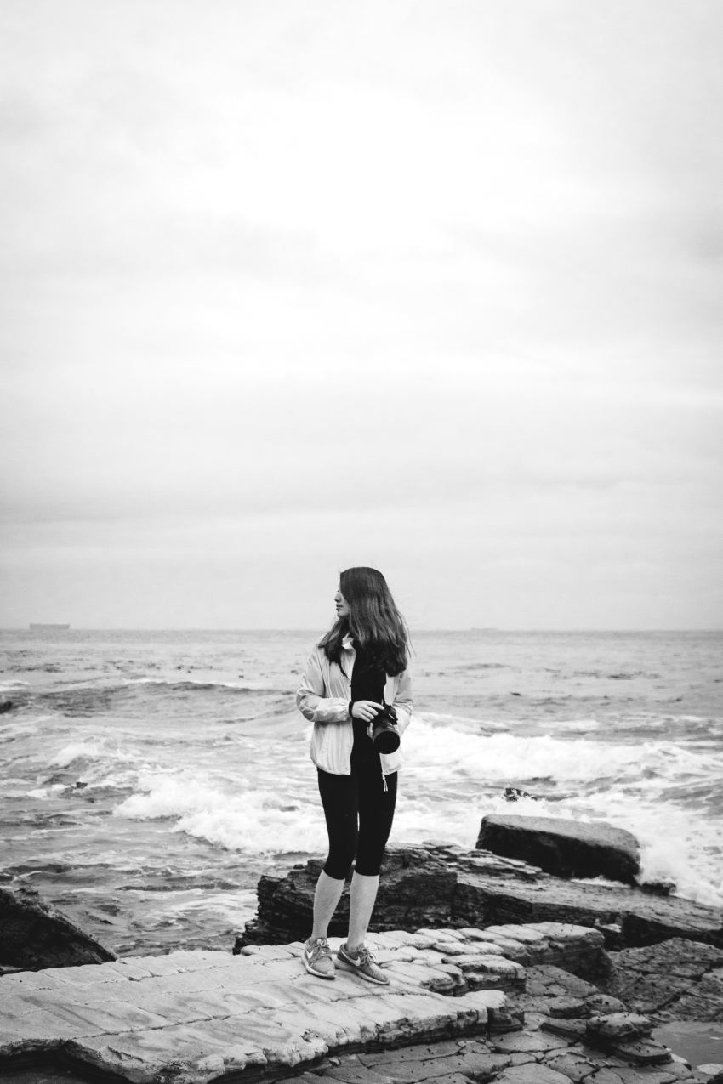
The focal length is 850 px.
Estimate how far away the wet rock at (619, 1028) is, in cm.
453.5
